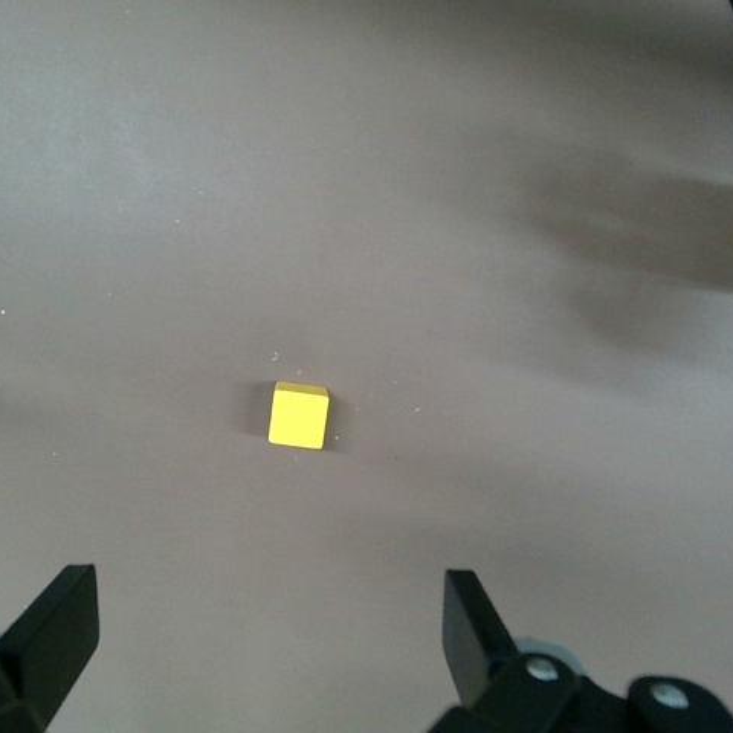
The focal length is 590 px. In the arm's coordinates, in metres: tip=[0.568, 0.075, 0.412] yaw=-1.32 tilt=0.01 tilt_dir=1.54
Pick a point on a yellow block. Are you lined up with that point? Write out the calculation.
Yellow block: pixel (300, 408)
Where the gripper would land: (304, 384)
Offset right in the image ~ -0.004 m
Offset up in the image ~ -0.017 m
Image right, in the arm's axes = (cos(yaw), sin(yaw)) = (cos(-1.32), sin(-1.32)) = (0.248, -0.969)
Image up, in the arm's axes = (-sin(yaw), cos(yaw)) = (0.969, 0.248)
Move = offset right * image right + offset up * image up = -0.004 * (0.248, -0.969) + (-0.017) * (0.969, 0.248) = (-0.017, 0.000) m
Goal = tip + move = (0.568, 0.075) + (-0.017, 0.000) = (0.551, 0.075) m
Distance to move = sqrt((-0.017)**2 + 0.000**2) = 0.017 m
Lined up (within 0.02 m)? 0.017 < 0.02, so yes
